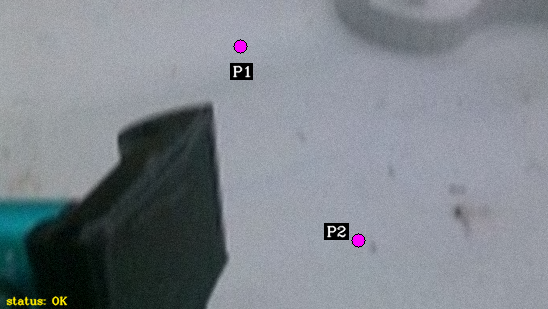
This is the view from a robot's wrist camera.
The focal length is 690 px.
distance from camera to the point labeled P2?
201 mm
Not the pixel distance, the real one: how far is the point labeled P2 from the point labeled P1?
102 mm
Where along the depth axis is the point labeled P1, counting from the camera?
269 mm
